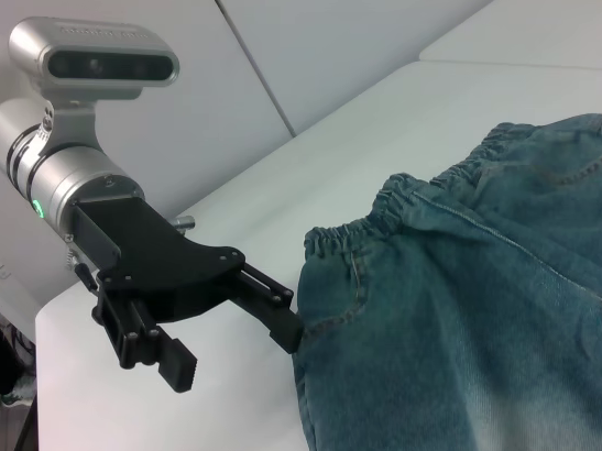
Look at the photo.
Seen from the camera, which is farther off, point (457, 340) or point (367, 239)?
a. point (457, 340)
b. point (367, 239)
b
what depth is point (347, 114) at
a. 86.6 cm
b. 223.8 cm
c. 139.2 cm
a
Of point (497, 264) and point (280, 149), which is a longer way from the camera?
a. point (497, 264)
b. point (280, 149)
b
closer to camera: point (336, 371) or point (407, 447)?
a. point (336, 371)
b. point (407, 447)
b
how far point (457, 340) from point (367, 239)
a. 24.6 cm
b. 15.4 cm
b
